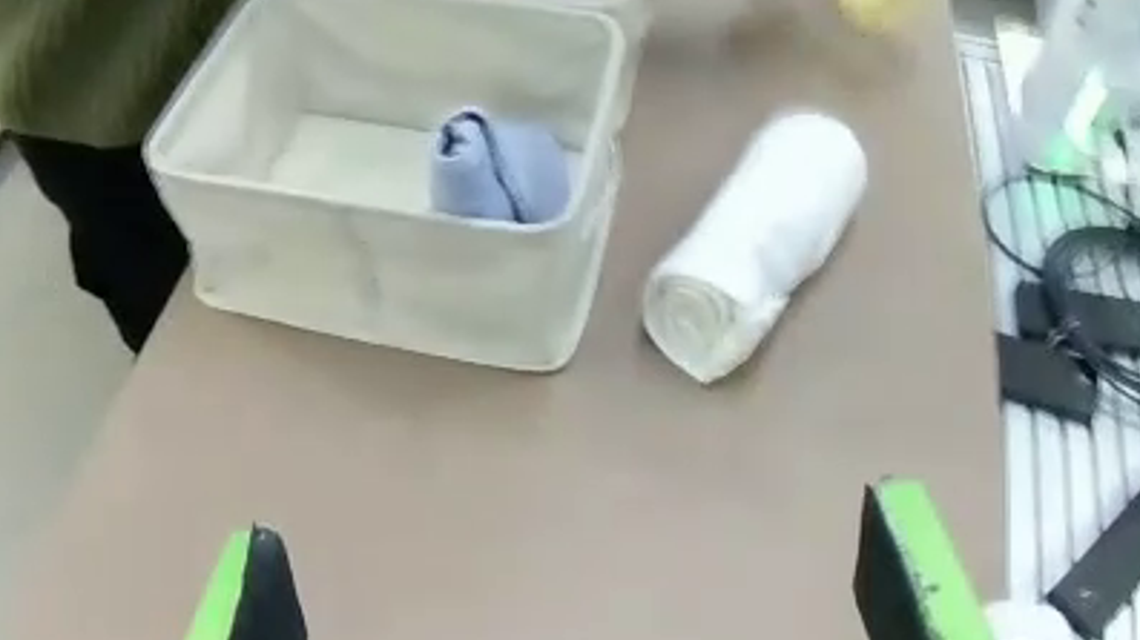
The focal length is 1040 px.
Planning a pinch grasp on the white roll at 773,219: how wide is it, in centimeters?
~8.5 centimeters
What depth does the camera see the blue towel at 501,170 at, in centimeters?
~60.3 centimeters
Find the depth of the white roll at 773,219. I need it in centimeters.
~66.9 centimeters
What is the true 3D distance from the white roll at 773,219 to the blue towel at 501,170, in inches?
~7.7 inches
